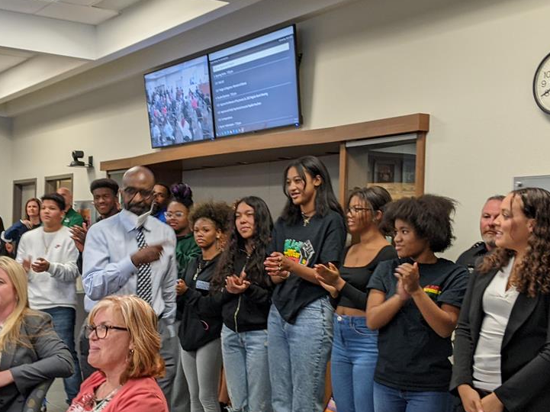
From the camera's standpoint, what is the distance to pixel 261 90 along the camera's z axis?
5698 mm

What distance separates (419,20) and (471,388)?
2.66 metres

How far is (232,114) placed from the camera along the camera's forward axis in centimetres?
601

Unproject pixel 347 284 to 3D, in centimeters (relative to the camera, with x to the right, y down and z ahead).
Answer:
(33, 36, 347)

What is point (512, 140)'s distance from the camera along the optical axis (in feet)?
13.2

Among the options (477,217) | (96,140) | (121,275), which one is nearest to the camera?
(121,275)

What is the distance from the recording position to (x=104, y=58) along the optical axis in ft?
23.9

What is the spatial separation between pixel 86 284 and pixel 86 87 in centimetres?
531

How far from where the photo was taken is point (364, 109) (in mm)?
4968

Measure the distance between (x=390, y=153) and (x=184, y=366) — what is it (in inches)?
70.3

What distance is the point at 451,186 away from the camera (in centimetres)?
433

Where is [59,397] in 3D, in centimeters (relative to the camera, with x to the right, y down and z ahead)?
(-179, 159, 624)

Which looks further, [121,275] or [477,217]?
[477,217]

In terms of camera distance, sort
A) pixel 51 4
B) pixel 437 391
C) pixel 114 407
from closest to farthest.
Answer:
1. pixel 114 407
2. pixel 437 391
3. pixel 51 4

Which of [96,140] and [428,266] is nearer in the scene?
[428,266]

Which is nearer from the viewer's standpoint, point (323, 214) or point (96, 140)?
point (323, 214)

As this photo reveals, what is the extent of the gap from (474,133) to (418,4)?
940 millimetres

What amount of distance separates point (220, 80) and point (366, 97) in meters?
1.58

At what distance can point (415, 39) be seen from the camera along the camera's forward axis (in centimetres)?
464

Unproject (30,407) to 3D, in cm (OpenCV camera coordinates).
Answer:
(-97, 80, 297)

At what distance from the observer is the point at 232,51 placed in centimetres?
596

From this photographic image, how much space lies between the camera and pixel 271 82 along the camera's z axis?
221 inches

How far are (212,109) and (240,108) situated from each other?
0.40 m
